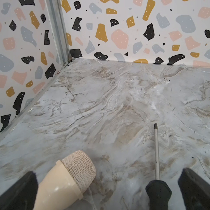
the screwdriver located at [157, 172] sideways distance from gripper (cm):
right: 6.6
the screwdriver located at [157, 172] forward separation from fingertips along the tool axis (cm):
7.1
